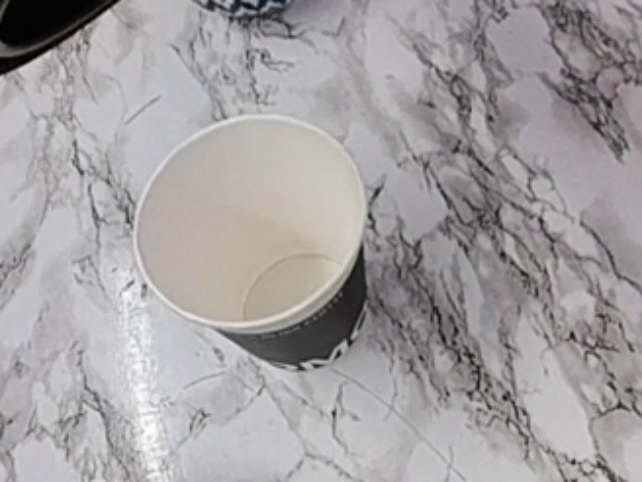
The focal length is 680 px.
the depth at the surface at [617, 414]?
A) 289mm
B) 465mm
A
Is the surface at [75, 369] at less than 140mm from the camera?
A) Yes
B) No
B
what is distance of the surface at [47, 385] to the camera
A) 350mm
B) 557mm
A
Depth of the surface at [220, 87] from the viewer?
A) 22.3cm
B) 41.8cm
B
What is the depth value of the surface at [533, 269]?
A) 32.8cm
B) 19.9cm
A
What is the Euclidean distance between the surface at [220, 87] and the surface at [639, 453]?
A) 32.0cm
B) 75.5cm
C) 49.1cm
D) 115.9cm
A
